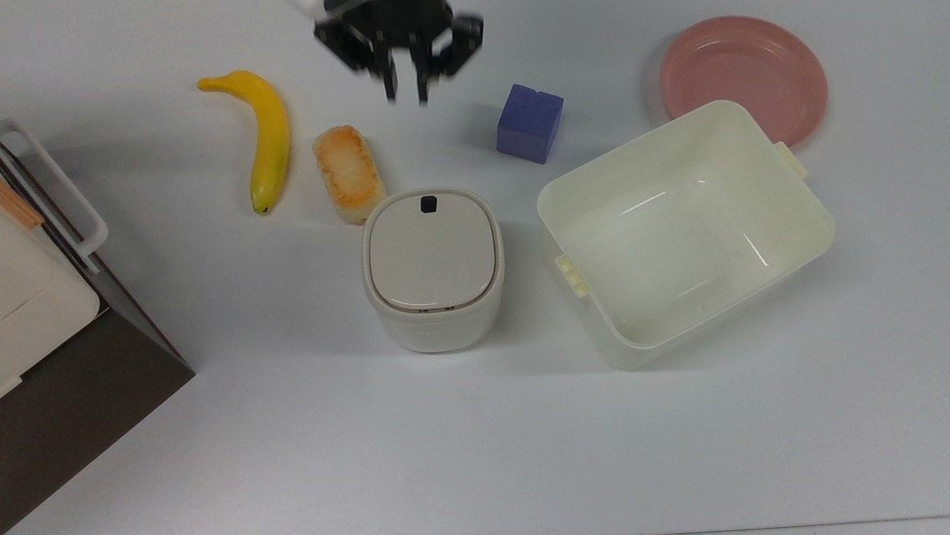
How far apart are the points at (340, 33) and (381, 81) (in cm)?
6.7
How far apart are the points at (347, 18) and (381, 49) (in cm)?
3.6
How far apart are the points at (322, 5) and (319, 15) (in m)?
0.008
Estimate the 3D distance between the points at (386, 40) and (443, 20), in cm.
4.9
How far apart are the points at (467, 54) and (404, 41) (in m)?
0.051
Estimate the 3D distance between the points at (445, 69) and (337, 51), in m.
0.089
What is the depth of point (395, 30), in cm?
59.0
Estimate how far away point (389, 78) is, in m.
0.687
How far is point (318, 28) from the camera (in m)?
0.632
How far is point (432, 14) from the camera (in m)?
0.595
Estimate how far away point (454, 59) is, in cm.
65.5
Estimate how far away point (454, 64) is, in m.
0.662
